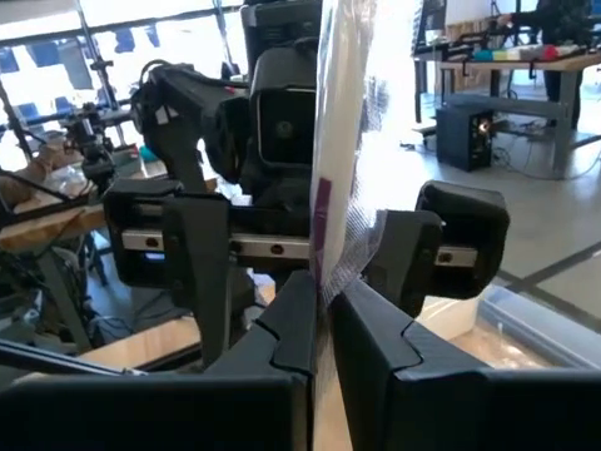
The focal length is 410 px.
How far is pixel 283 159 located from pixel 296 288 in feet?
0.363

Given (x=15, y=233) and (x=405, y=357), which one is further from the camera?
(x=15, y=233)

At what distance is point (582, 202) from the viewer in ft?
8.773

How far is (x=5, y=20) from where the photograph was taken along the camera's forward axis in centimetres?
334.8

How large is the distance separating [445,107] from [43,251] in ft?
10.437

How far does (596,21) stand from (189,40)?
3.401 meters

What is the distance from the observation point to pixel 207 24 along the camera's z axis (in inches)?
156.67

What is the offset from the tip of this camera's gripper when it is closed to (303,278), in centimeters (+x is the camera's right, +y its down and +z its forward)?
(-0.8, -0.5, -1.0)

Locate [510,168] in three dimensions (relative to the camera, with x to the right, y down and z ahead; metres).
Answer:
(1.724, -0.470, 3.372)

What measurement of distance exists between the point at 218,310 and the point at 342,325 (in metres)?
0.073

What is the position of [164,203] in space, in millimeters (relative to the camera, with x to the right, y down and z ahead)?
(-58, -9, 172)

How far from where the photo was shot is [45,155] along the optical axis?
155.4 cm

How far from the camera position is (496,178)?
326.2cm

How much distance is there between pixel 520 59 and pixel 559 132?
0.601m

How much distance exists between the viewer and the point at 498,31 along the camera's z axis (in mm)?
3518

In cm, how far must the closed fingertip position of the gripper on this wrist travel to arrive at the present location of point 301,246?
8.0

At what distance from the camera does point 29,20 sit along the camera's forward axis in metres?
3.402

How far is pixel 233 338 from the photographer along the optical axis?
2.048ft

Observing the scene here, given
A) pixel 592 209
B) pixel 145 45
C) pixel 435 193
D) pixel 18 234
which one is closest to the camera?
pixel 435 193

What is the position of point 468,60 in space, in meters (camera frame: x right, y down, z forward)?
(1.403, -1.375, 3.401)

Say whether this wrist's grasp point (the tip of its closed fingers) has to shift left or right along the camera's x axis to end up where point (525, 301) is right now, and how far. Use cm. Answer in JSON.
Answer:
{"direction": "right", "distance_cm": 31.9}

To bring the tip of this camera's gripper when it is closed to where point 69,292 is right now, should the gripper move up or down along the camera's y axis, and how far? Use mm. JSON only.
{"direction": "down", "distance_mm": 234}

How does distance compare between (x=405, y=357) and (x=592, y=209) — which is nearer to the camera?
(x=405, y=357)

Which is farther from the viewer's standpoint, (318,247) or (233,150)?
(233,150)

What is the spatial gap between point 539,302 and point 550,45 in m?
2.094

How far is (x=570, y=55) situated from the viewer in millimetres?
2823

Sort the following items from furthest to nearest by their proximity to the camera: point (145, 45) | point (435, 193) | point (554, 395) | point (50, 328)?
point (145, 45) > point (50, 328) > point (435, 193) > point (554, 395)
